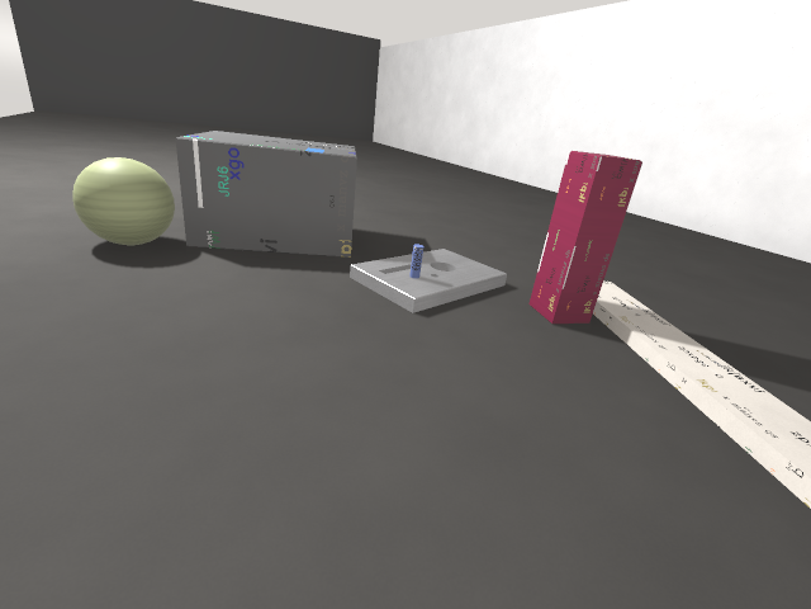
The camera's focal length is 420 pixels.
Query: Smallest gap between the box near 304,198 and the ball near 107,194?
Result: About 0.3 inches
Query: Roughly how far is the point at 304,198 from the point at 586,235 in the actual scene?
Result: About 7.3 inches
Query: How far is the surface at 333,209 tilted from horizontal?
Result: About 90°
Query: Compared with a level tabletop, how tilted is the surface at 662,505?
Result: About 0°
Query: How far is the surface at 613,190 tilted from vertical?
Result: About 0°
